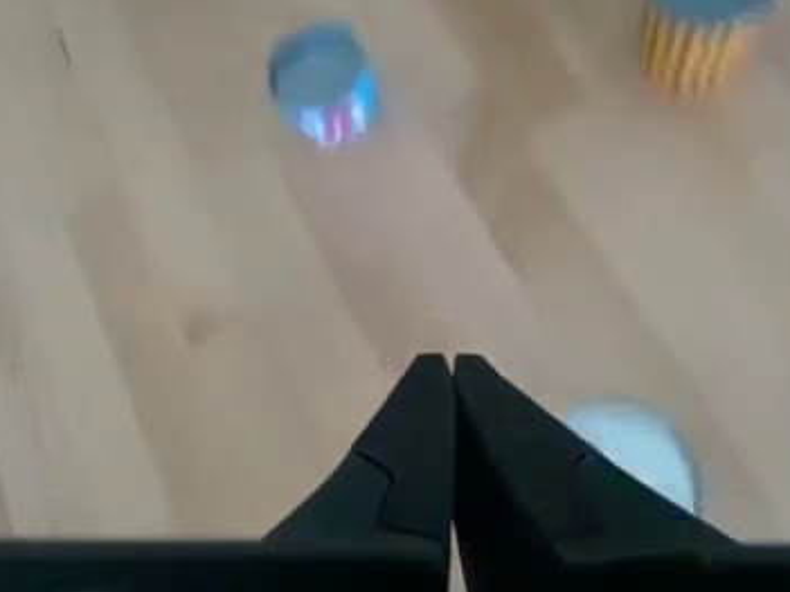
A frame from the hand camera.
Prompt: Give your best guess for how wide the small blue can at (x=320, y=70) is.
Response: around 6.1 cm

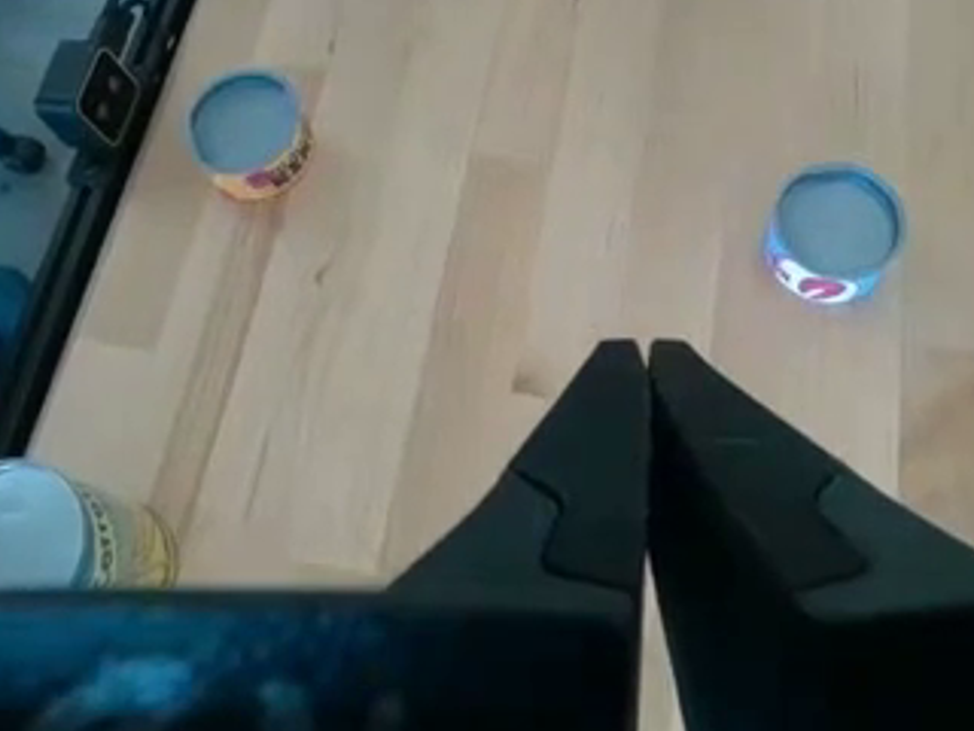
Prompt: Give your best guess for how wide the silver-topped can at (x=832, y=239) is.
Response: around 6.0 cm

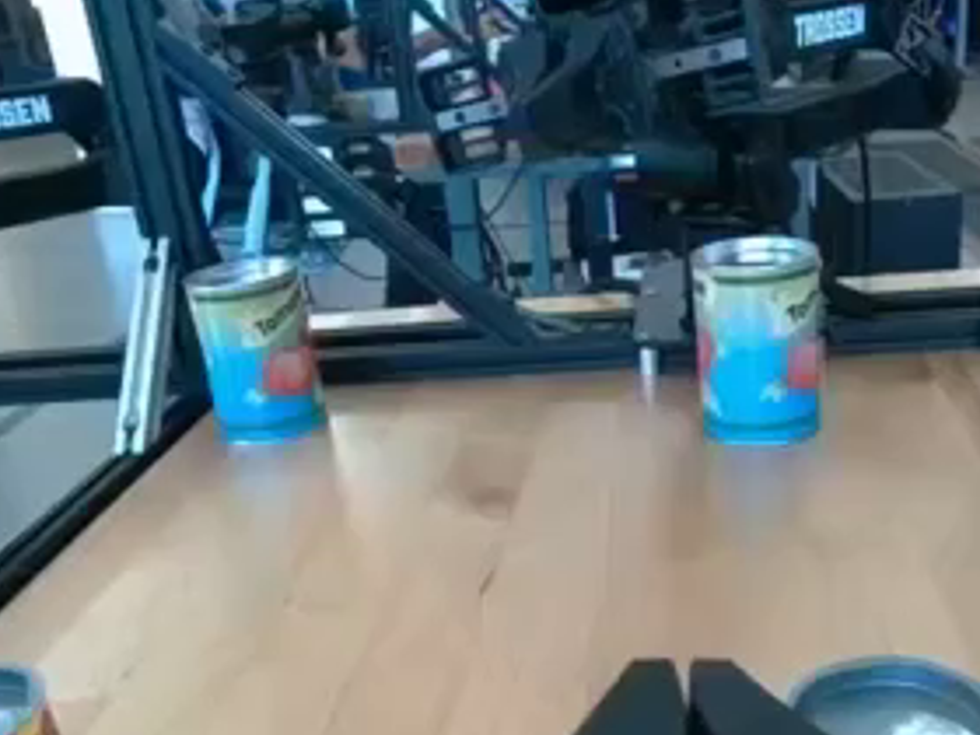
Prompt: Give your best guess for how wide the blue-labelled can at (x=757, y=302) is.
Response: around 6.5 cm

